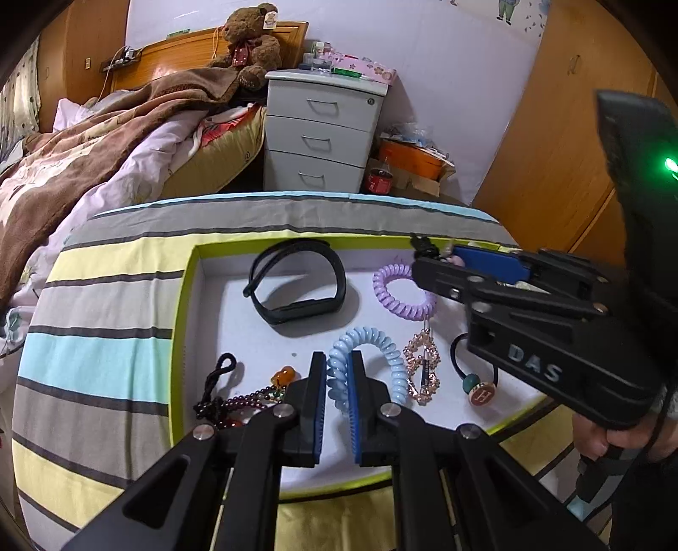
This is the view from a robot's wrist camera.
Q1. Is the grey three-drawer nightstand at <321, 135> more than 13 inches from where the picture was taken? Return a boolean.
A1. True

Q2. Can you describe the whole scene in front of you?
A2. I'm looking at a bedroom, with a tray of bracelets and other small accessories on a striped cloth in front of my gripper. Behind it are an unmade bed, a bedside cabinet and wooden wardrobe doors. Another gripper, held by a person's hand, reaches in from the right.

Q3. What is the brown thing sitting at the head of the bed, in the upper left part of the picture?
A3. It is a brown teddy bear.

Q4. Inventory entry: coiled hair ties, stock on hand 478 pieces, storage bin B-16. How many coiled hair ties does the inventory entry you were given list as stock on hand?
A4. 478 pieces

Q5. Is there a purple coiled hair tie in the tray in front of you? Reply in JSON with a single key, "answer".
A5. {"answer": "yes"}

